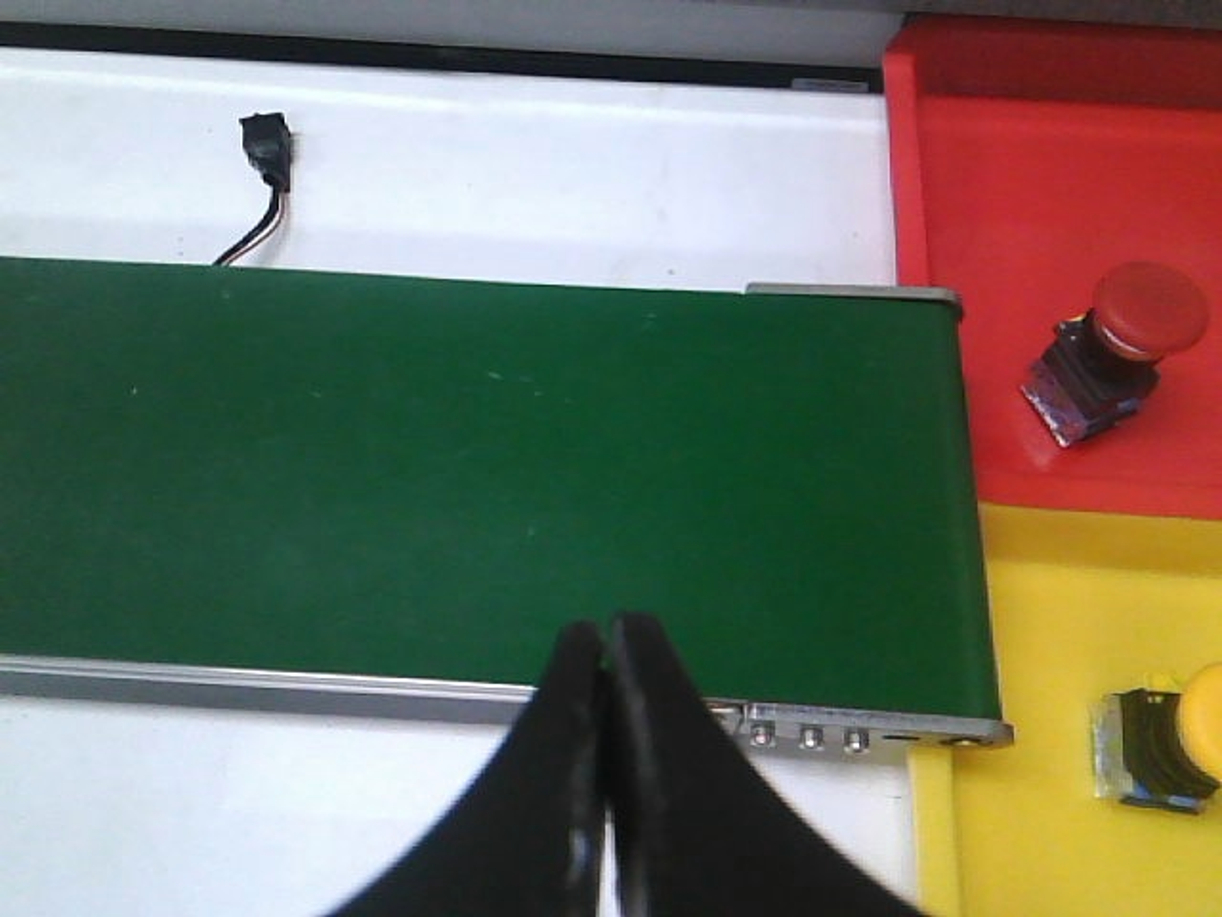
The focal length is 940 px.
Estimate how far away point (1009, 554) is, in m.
0.370
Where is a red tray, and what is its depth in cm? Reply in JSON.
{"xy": [1058, 148], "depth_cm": 47.0}
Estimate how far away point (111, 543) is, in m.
0.311
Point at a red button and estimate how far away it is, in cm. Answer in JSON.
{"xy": [1152, 314], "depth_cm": 33.5}
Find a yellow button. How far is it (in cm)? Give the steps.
Position in the image: (1198, 715)
Endpoints: (1200, 671), (1200, 767)
Size in pixels = 767 - 671 = 96 px
True size ≈ 2.8 cm
Depth = focal length * true size / size in pixels = 940 * 2.8 / 96 = 27.4 cm
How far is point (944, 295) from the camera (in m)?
0.347
